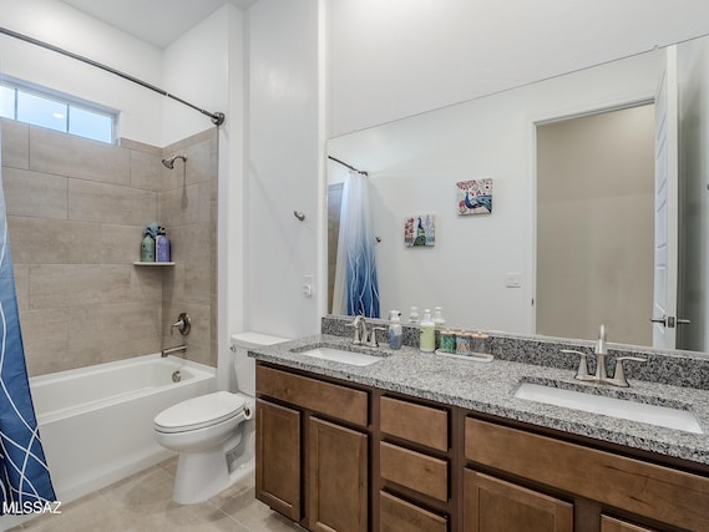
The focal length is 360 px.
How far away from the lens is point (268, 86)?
7.77ft

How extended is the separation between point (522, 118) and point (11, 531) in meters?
2.99

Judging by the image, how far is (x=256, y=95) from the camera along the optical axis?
8.03ft

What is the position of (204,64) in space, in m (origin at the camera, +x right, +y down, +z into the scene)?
(-1.10, -1.48, 2.62)

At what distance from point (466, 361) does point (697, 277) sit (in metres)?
0.84

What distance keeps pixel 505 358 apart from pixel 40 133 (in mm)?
3075

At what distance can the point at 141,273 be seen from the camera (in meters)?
2.84

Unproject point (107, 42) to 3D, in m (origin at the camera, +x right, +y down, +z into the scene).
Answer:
(-1.80, -1.63, 2.60)

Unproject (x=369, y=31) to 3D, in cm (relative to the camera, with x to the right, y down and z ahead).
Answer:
(8, -127, 195)

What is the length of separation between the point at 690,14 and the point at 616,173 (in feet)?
1.79

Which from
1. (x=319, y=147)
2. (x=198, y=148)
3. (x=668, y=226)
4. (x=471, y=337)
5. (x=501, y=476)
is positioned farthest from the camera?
(x=198, y=148)

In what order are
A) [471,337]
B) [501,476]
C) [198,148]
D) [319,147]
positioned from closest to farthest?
1. [501,476]
2. [471,337]
3. [319,147]
4. [198,148]

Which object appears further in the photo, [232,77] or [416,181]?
[232,77]

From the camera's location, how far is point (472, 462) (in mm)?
1088

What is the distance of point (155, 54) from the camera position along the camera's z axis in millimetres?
2905

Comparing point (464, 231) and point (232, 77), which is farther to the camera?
point (232, 77)

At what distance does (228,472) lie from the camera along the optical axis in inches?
81.8

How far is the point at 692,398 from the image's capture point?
3.51ft

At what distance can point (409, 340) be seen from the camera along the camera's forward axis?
1.76 m

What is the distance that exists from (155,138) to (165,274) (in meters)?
1.11

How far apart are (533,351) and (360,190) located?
3.86 feet

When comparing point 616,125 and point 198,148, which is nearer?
point 616,125

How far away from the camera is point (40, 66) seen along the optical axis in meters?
2.33
